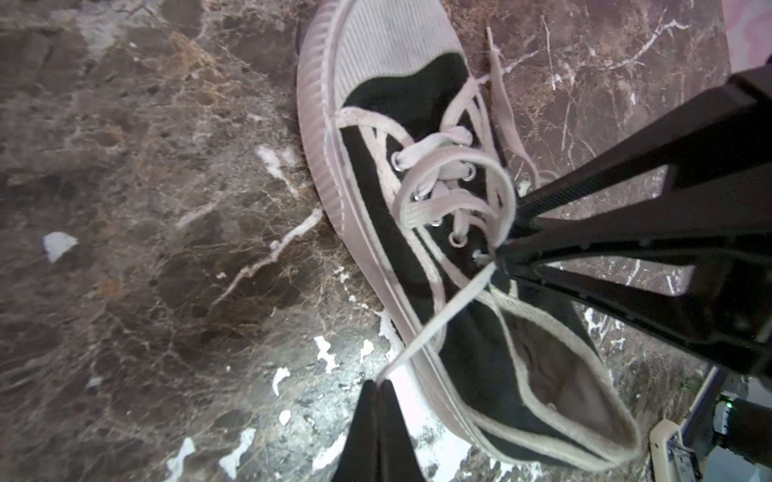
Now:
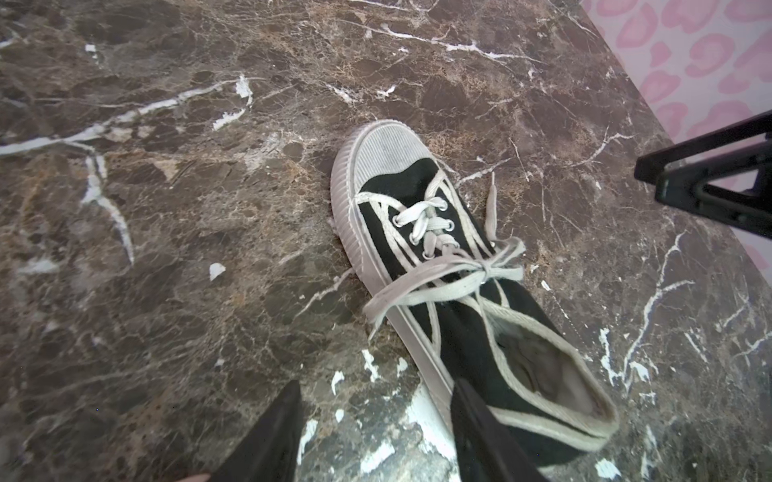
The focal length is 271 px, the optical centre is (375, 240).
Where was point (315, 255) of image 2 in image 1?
[238, 210]
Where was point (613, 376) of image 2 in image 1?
[592, 328]
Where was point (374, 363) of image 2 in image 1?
[331, 350]
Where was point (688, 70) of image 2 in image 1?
out of view
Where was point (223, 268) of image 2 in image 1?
[73, 239]
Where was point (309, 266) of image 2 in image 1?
[229, 229]
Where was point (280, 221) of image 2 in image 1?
[171, 153]
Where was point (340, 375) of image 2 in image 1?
[285, 371]
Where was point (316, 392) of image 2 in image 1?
[251, 397]
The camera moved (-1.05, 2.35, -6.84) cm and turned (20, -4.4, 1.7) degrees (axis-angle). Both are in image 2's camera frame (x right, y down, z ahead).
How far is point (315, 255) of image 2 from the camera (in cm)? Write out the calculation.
In image 1: (238, 210)
Lens distortion: small
Corrected for the turn = (238, 210) rotated by (-20, 4.4, -1.7) degrees = (261, 309)
Shift in x = 261 - 315 = -54 px
Pixels from centre = 261 - 375 = -114 px
Depth = (focal length * move right - pixels from centre * move ahead) / shift = (271 * (-1.05) - (-114) * (-6.84)) / (-54) = (-284.55 - 779.76) / (-54) = -1064.31 / (-54) = 19.7 cm
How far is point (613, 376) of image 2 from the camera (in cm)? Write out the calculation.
In image 1: (592, 328)
Lens distortion: small, but non-square pixels can throw off triangulation
Depth by eye ≈ 26.0 cm
